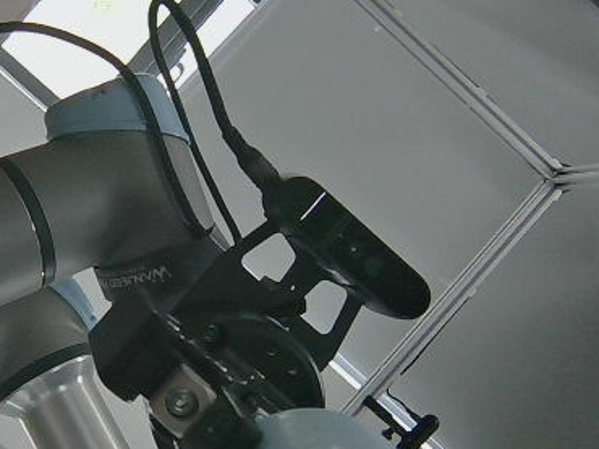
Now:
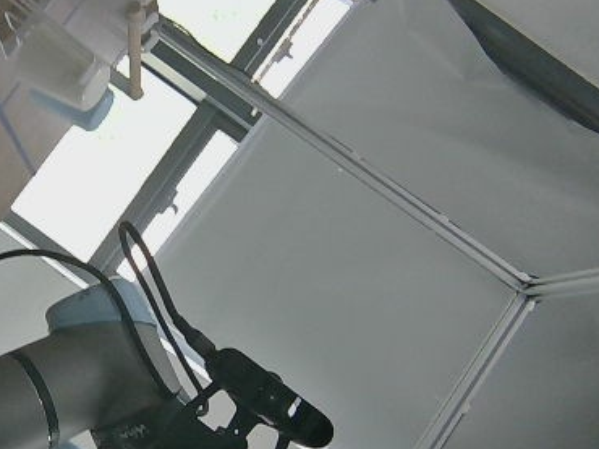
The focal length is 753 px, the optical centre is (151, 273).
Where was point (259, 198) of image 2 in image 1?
[271, 63]
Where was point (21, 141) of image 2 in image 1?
out of view
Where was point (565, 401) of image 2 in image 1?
[547, 306]
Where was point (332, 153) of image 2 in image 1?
[370, 8]
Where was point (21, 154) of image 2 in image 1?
out of view
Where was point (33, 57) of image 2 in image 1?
out of view
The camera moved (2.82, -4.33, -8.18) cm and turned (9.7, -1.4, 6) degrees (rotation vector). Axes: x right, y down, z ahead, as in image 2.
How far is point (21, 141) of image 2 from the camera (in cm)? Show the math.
In image 1: out of view, so can't triangulate
Estimated depth ~ 125.3 cm
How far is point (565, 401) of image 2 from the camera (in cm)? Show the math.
In image 1: (547, 306)
Lens distortion: small
Without the rotation = (547, 306) rotated by (-9.7, 1.4, -6) degrees = (586, 393)
Disparity in x = 586 - 565 = 21 px
Pixels from centre = 586 - 151 = 435 px
Depth = (focal length * move right - pixels from centre * move ahead) / disparity = (753 * 2.82 - 435 * (-8.18)) / 21 = (2123.46 - (-3558.3)) / 21 = 5681.76 / 21 = 270.6 cm
